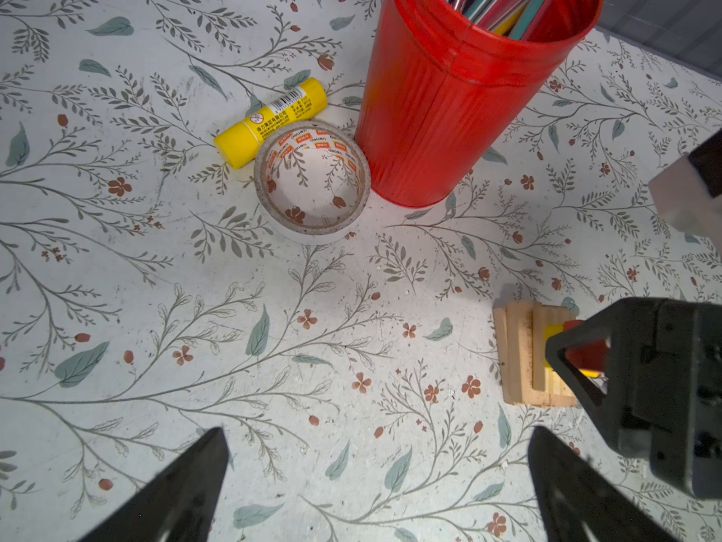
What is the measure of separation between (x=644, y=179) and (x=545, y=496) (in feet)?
1.34

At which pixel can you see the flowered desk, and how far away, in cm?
[84, 281], 22.2 cm

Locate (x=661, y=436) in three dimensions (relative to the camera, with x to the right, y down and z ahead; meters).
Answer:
(0.119, 0.061, 0.113)

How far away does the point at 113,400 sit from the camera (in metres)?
0.21

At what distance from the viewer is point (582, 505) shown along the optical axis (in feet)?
0.22

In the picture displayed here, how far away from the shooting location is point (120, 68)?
259 mm

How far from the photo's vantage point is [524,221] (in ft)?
0.97

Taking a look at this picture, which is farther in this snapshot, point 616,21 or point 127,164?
point 616,21

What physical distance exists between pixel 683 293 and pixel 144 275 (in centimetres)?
51.4

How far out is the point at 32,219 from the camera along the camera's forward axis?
8.88 inches

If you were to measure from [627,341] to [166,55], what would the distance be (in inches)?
14.84

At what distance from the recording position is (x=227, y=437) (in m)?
0.21

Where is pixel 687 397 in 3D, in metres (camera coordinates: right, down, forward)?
(0.121, 0.044, 0.105)

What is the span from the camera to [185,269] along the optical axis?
235mm

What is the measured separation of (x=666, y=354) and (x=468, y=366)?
148 mm

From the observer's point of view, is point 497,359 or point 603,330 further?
point 497,359

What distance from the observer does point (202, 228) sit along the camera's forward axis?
0.24m

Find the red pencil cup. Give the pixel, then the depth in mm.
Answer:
(449, 107), 166 mm

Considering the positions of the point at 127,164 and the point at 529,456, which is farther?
the point at 127,164
